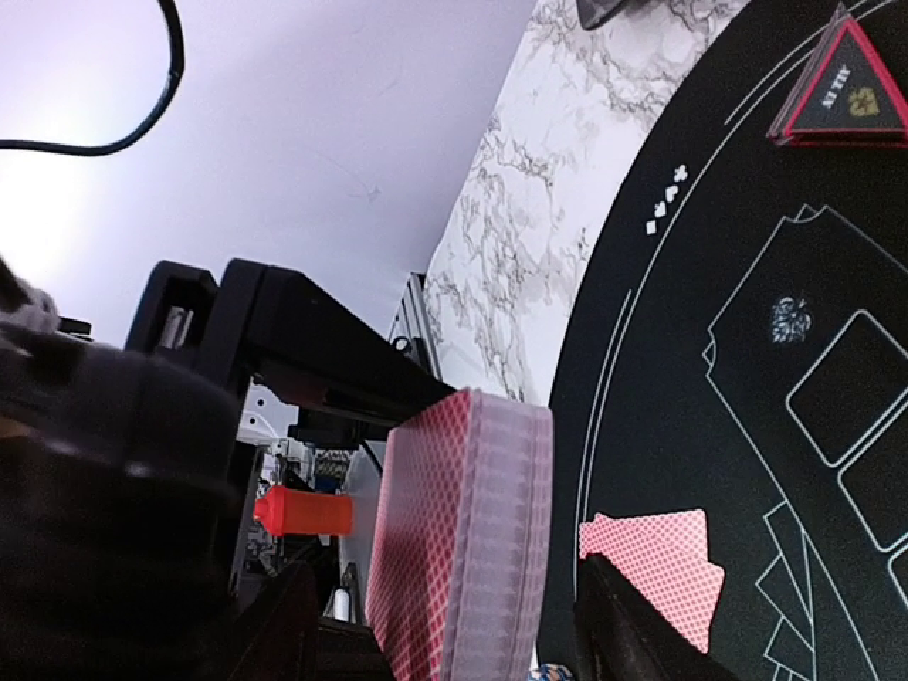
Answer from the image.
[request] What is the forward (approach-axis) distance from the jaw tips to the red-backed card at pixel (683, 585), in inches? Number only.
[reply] 1.9
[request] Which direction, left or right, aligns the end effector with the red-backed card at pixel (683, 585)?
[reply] right
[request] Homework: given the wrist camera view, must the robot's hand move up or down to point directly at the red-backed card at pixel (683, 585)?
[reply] down
